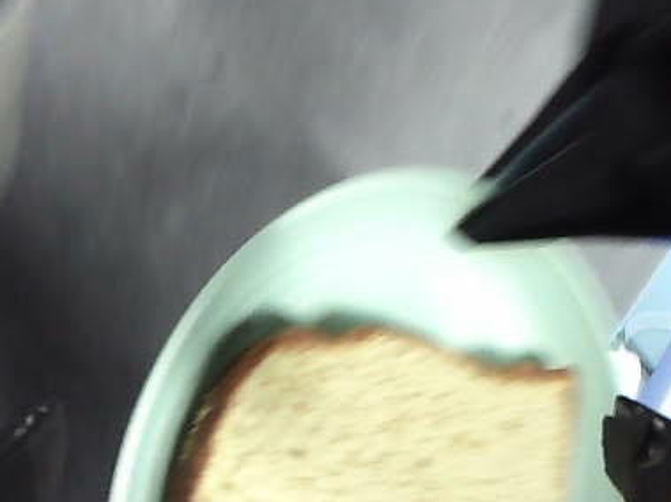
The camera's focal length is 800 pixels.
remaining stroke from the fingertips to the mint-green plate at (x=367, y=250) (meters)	0.12
